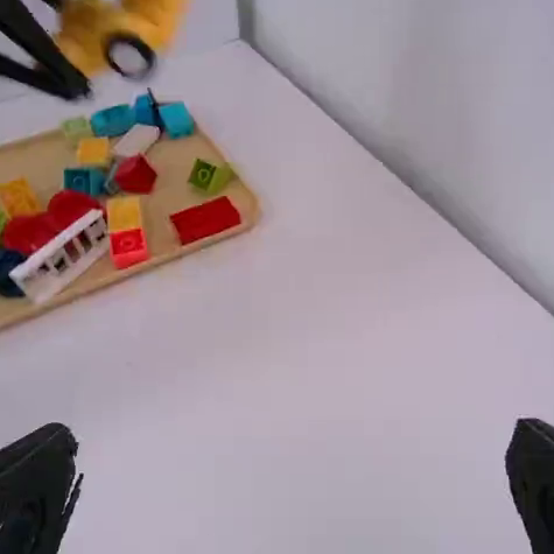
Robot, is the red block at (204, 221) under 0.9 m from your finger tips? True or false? true
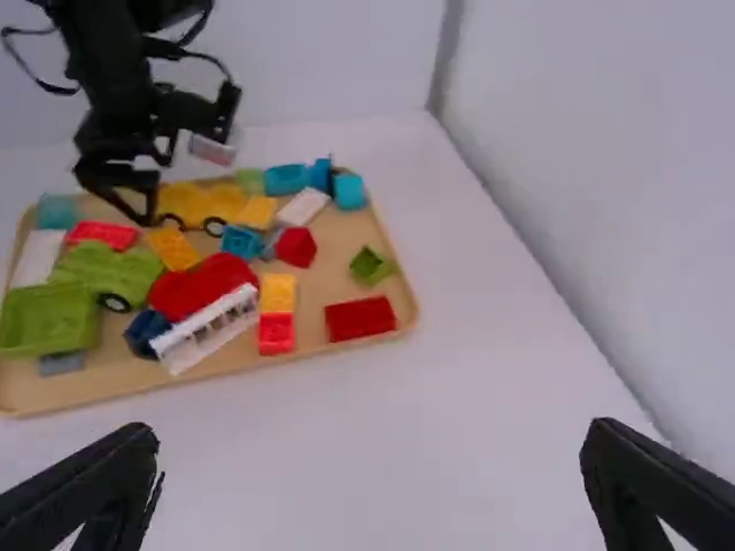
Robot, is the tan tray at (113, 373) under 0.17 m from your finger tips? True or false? false
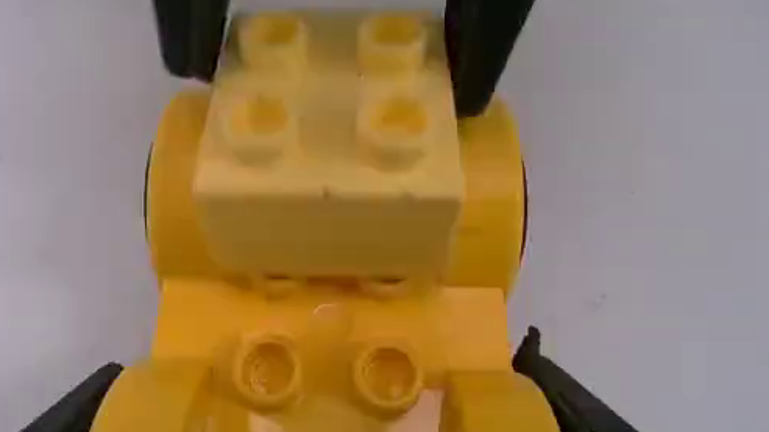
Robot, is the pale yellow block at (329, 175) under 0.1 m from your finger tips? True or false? true
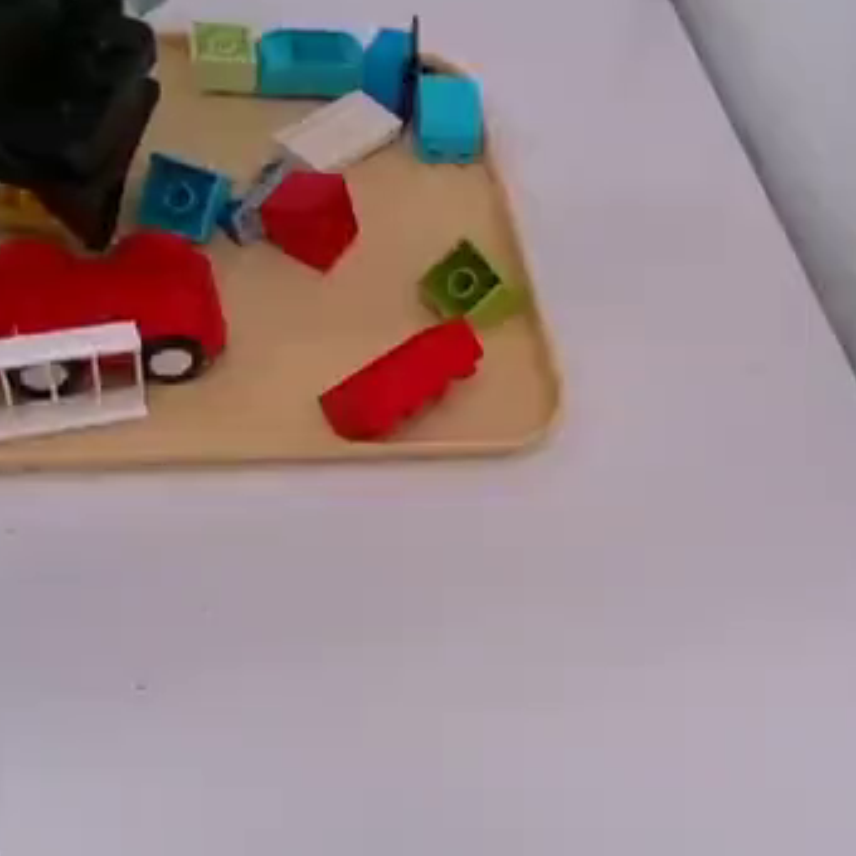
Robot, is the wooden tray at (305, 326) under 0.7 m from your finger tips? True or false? true
